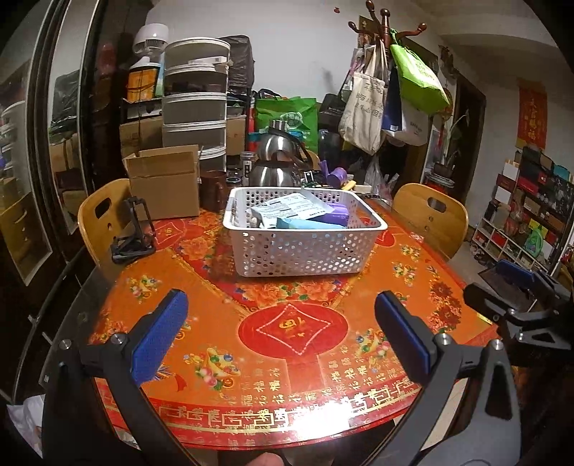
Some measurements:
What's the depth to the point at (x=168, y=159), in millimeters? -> 525
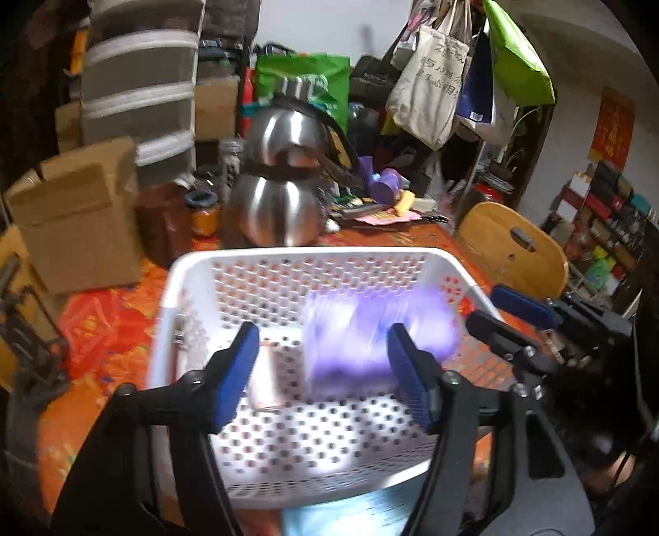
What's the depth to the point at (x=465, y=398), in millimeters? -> 61
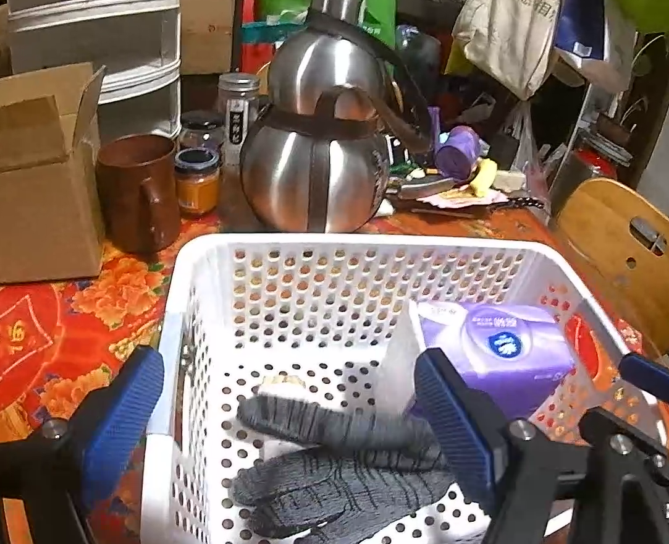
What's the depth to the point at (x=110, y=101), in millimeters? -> 344
